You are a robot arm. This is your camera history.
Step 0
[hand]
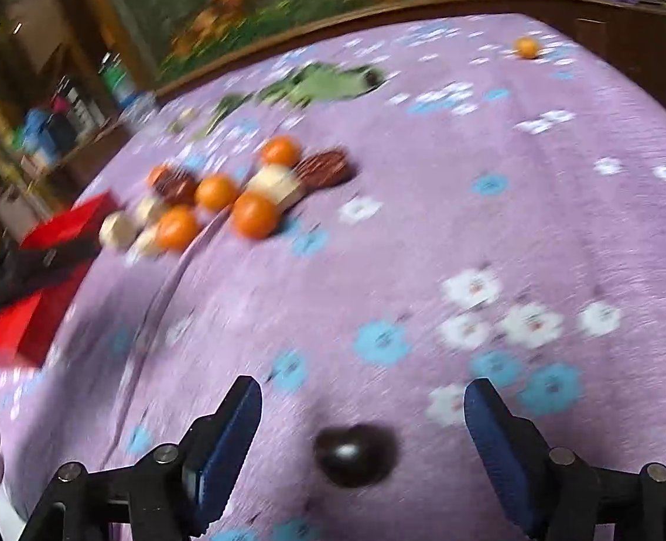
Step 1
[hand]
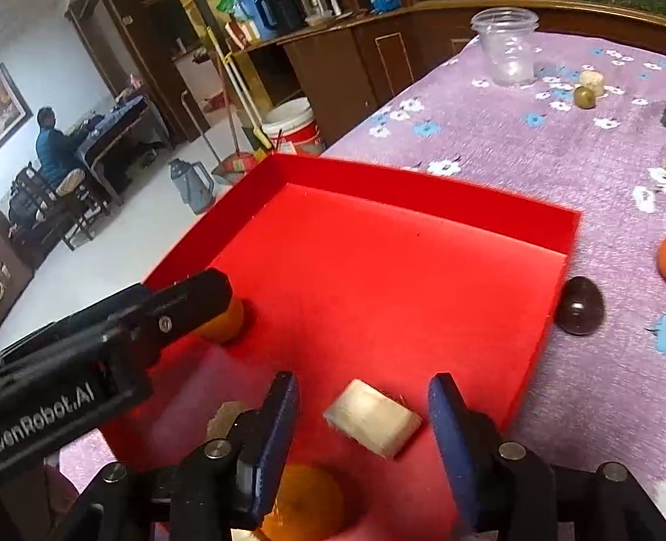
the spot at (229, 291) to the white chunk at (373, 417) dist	75 mm
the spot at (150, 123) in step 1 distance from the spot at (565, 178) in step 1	3973 mm
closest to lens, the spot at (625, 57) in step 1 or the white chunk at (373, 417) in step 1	the white chunk at (373, 417) in step 1
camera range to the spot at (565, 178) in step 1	212 mm
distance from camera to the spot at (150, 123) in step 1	3230 mm
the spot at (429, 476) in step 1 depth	127 mm
